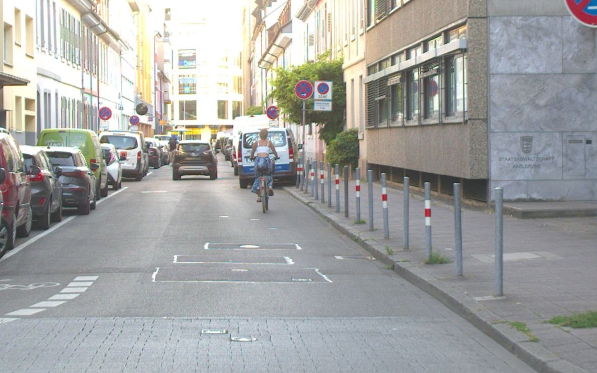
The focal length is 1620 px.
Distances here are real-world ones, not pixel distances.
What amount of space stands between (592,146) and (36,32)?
28.3m

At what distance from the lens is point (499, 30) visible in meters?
30.7

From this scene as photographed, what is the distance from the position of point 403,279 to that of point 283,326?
4.94m

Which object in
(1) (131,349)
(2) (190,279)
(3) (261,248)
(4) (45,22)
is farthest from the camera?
(4) (45,22)

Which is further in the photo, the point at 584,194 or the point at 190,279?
the point at 584,194

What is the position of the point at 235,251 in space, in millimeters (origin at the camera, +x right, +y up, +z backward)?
(-873, -894, -22452)

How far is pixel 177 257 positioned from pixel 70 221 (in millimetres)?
10354

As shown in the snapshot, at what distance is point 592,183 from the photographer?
101 ft

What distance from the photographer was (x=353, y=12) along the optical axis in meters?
63.8

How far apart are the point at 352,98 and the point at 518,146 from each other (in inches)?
1170

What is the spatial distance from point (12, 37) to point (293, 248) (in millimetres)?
26909

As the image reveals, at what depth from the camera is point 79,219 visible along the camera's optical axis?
101 ft

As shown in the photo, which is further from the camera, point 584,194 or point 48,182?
point 584,194

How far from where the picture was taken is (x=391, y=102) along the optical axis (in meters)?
48.0

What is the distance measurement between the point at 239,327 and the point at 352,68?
157ft

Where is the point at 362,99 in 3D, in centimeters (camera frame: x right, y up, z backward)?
(233, 314, -5879)

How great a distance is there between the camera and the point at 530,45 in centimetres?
3064

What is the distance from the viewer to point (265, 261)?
20.5 m

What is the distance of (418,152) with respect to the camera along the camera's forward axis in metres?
41.4

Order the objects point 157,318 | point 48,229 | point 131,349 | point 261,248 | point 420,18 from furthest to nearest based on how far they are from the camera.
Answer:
point 420,18
point 48,229
point 261,248
point 157,318
point 131,349

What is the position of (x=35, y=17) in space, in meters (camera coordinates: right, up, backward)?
(-8.92, 5.70, -54.48)

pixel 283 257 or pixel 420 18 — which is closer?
pixel 283 257

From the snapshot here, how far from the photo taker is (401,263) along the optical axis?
66.6 feet
